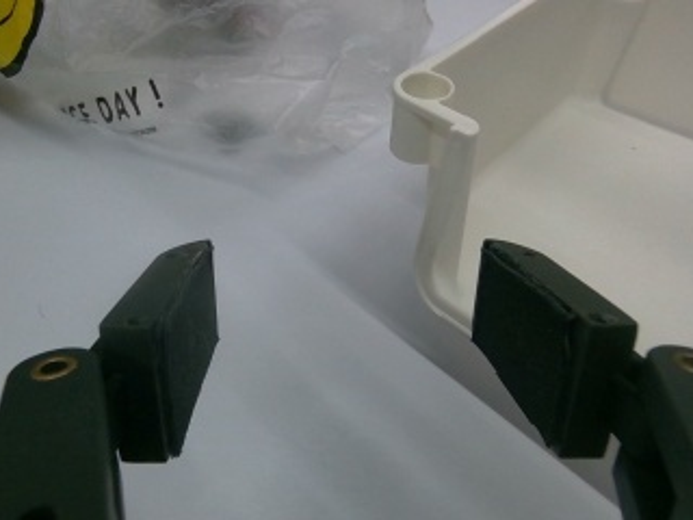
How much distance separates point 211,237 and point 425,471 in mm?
135

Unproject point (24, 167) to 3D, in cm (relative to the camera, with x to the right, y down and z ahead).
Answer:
(-18.1, -5.2, 25.3)

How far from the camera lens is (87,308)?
0.629 ft

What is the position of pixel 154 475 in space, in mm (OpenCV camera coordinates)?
(-63, 71, 150)

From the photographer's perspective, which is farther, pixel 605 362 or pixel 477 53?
pixel 477 53

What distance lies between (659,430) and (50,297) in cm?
21.4

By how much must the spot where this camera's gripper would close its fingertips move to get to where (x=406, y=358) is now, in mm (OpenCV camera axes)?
(20, 30, 63)

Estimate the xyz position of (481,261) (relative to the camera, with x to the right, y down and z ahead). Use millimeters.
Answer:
(28, 0, 101)

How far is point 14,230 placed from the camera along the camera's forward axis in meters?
0.222

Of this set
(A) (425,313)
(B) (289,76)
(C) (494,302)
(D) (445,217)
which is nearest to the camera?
(C) (494,302)

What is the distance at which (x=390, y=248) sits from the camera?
0.210 metres

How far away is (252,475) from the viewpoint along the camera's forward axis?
0.150 metres

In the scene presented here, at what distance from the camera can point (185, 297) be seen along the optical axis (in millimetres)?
79

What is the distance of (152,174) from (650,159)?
262 millimetres

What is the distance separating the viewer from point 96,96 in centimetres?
25.2

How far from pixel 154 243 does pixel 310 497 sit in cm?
13.2

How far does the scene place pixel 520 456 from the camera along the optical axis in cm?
15.4

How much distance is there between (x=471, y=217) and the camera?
0.224m

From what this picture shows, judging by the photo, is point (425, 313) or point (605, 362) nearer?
point (605, 362)

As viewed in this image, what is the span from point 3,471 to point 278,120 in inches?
8.75

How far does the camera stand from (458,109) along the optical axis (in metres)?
0.183

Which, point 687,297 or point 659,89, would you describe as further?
point 659,89

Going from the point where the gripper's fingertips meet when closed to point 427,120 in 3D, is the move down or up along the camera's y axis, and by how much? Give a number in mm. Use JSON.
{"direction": "up", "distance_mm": 49}

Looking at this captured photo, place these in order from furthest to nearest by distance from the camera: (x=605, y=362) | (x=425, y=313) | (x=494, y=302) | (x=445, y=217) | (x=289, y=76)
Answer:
(x=289, y=76), (x=425, y=313), (x=445, y=217), (x=494, y=302), (x=605, y=362)

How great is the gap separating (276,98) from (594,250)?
6.64 inches

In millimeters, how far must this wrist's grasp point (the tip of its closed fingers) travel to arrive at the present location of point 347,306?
80

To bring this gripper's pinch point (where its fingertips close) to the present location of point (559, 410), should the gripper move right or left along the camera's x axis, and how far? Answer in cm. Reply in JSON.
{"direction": "right", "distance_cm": 3.2}
